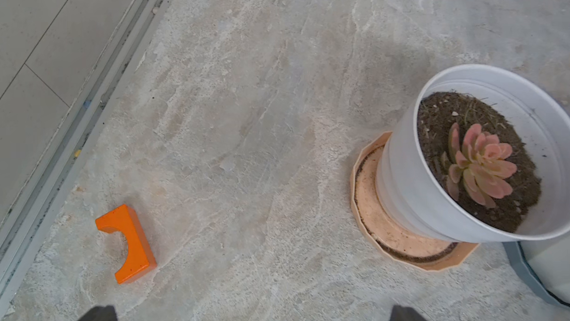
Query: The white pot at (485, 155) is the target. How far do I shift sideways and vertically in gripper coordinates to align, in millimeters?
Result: Right: 180 millimetres, down: 33 millimetres
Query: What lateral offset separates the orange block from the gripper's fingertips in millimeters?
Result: Left: 100 millimetres
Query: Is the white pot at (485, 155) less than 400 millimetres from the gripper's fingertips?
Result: Yes
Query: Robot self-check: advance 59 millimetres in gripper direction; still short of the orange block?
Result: Yes
